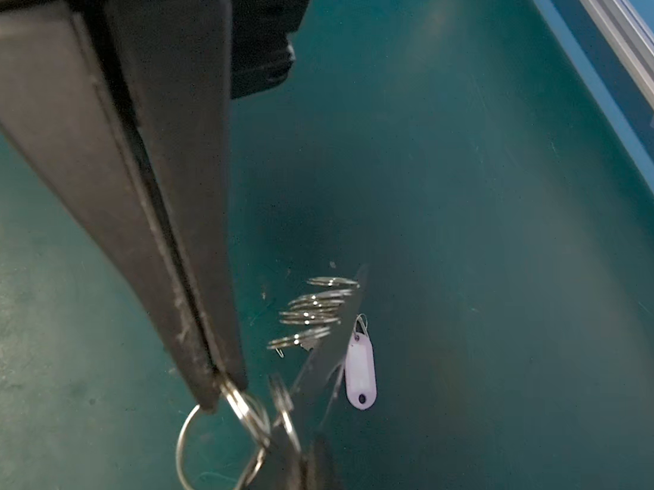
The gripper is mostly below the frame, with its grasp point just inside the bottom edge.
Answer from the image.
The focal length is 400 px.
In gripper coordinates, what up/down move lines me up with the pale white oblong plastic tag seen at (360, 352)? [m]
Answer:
0.119m down
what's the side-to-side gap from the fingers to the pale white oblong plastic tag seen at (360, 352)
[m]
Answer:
0.049m right
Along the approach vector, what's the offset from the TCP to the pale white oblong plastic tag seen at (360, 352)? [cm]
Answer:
about 16.1cm
